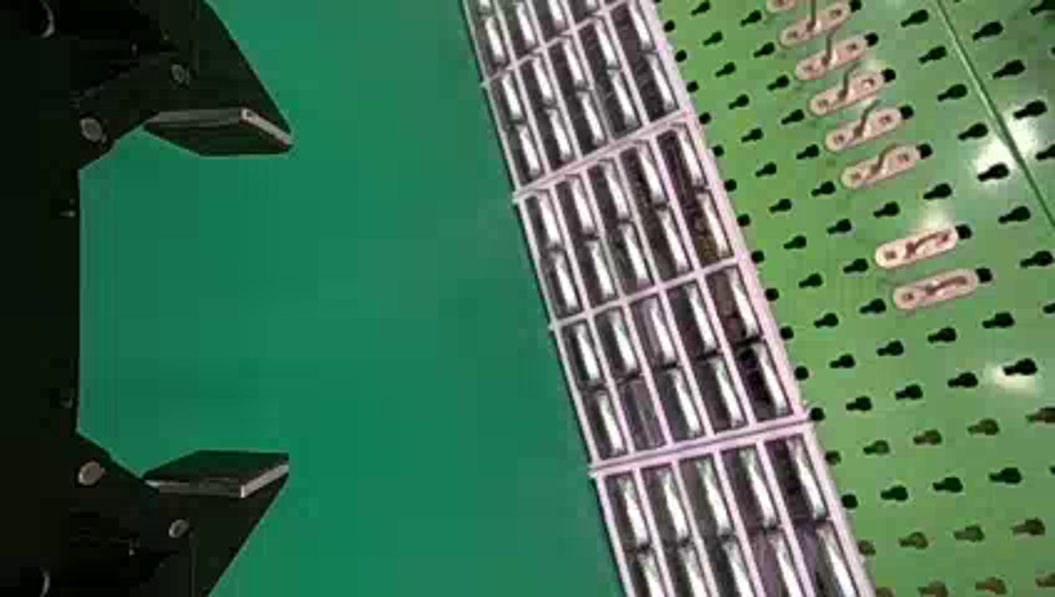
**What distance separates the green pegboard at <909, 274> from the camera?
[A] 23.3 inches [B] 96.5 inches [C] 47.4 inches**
A

